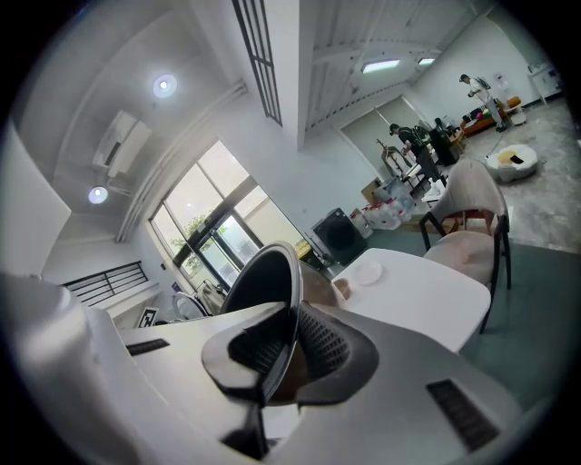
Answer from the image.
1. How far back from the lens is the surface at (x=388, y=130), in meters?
2.980 meters
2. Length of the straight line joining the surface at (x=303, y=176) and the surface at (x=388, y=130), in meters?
3.103 meters
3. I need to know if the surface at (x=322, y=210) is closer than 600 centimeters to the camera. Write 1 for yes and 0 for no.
1
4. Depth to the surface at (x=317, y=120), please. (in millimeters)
2845 millimeters
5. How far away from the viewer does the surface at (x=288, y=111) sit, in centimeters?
194.8 centimeters
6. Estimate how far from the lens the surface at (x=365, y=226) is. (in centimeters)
259.1 centimeters
